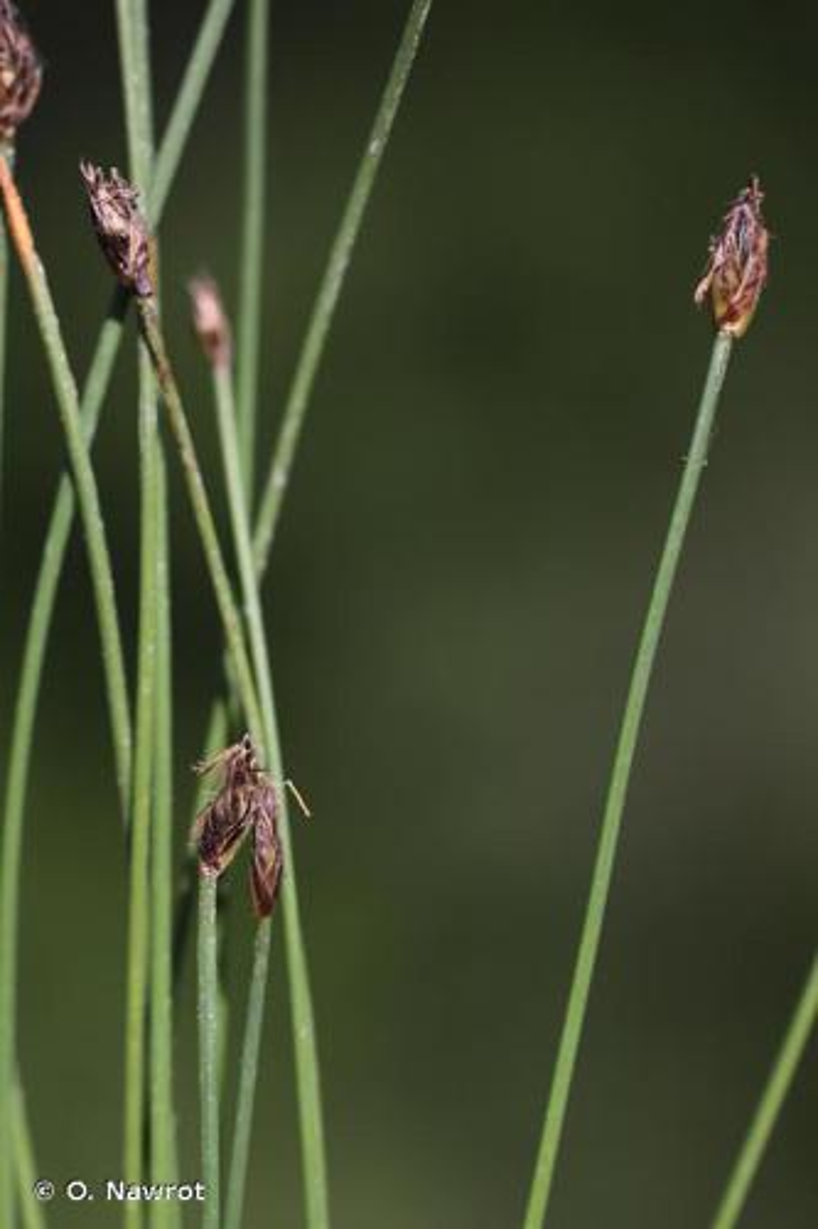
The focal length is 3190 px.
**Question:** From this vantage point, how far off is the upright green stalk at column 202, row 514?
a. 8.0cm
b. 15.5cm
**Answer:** b

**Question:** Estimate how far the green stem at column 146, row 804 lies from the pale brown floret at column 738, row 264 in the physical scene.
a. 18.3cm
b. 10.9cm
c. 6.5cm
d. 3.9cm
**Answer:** d

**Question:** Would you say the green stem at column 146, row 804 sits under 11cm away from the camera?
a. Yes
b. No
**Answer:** b

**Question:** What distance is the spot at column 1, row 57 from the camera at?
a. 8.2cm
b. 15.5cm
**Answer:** b

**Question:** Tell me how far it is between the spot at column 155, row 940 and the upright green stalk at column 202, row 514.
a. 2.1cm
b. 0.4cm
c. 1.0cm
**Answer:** a

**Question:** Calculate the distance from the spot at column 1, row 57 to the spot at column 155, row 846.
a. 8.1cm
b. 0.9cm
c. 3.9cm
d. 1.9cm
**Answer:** c

